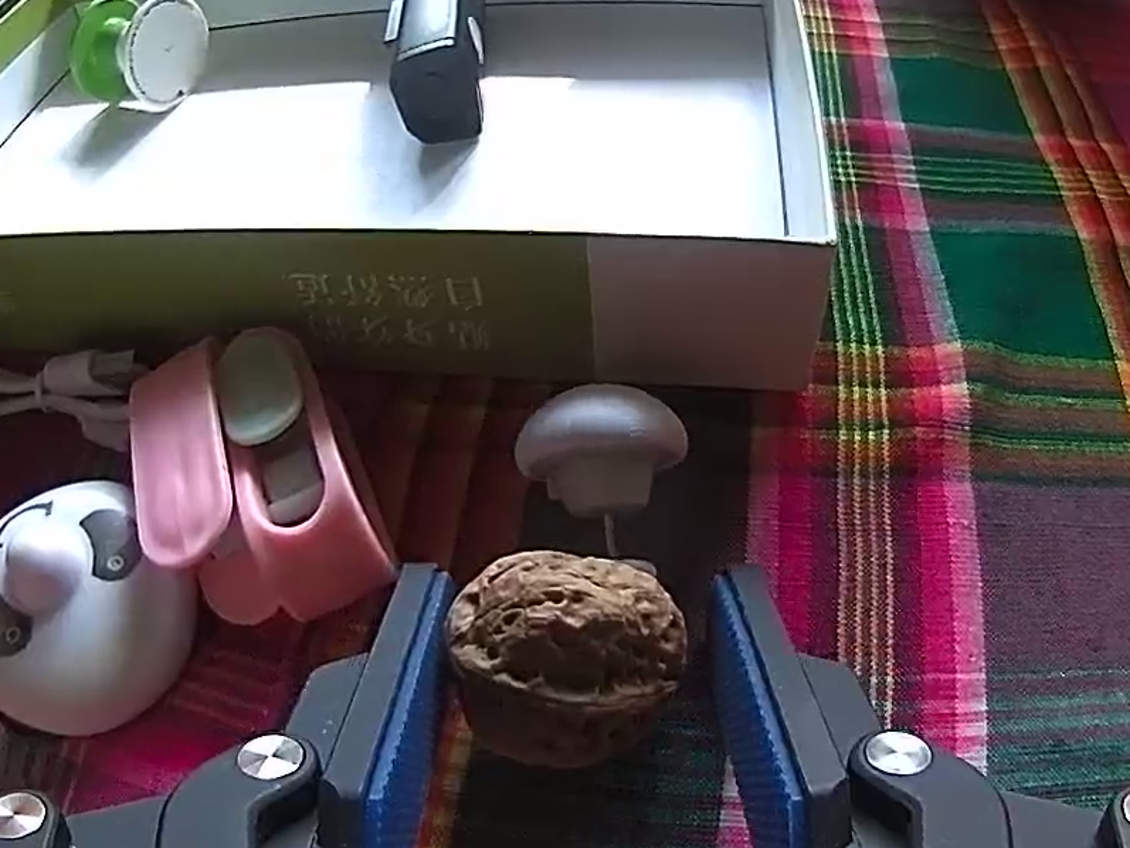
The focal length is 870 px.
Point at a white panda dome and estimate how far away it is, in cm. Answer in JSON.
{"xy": [70, 611], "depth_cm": 11.1}
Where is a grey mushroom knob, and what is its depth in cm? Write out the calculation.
Position in the image: (601, 441)
Endpoints: (558, 502), (657, 397)
Apparent size = sqrt((657 - 558)^2 + (502 - 397)^2) = 144 px
True size ≈ 2.1 cm
Distance from the camera = focal length * true size / apparent size = 870 * 2.1 / 144 = 12.7 cm
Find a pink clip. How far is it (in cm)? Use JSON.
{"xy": [251, 499], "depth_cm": 11.9}
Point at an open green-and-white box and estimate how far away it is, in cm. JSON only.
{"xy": [155, 299], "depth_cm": 15.0}
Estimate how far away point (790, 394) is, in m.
0.150
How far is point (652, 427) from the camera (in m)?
0.124
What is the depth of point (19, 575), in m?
0.111
